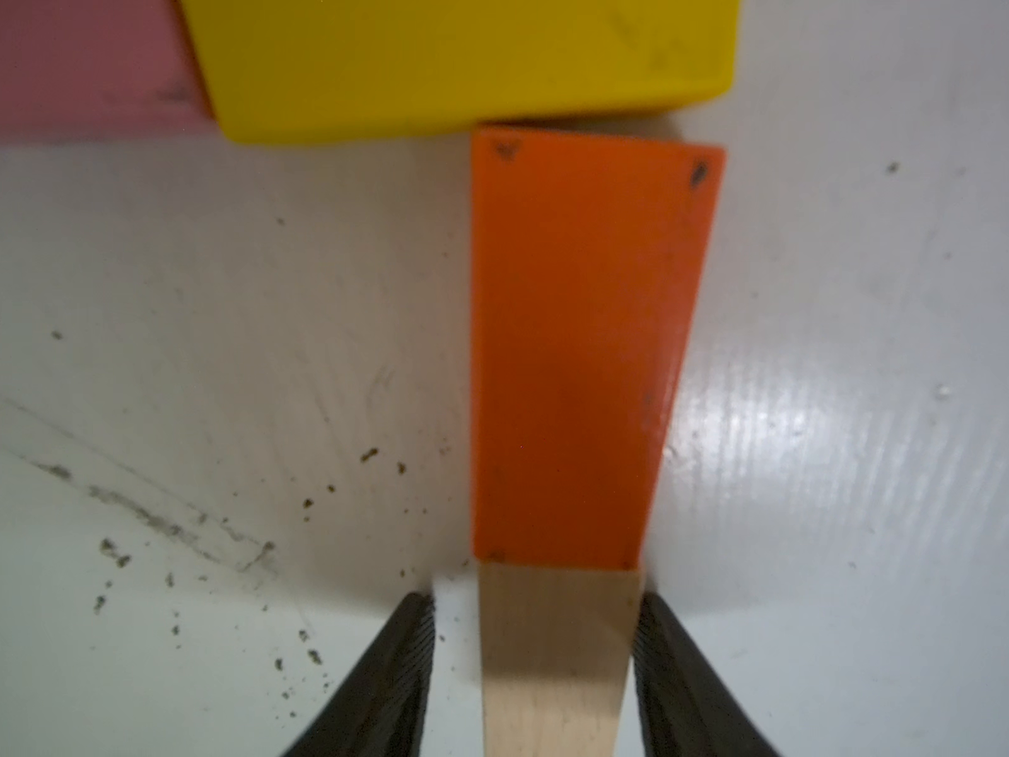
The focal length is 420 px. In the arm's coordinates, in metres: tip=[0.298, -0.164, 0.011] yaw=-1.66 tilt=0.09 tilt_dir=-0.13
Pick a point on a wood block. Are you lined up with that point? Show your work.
Wood block: pixel (553, 656)
Spot straight below the gripper: (534, 614)
Offset right in the image ~ 0.003 m
Offset up in the image ~ 0.007 m (measured parallel to the ground, though from here the point appears below the landing spot)
Image right, in the arm's axes = (cos(yaw), sin(yaw)) = (cos(-1.66), sin(-1.66)) = (-0.089, -0.996)
Image up, in the arm's axes = (-sin(yaw), cos(yaw)) = (0.996, -0.089)
Move = offset right * image right + offset up * image up = 0.003 * (-0.089, -0.996) + 0.007 * (0.996, -0.089) = (0.007, -0.004) m
Goal = tip + move = (0.298, -0.164) + (0.007, -0.004) = (0.305, -0.168) m
Length of the move = sqrt(0.007**2 + (-0.004)**2) = 0.008 m
Lined up (within 0.02 m)? 0.008 < 0.02, so yes
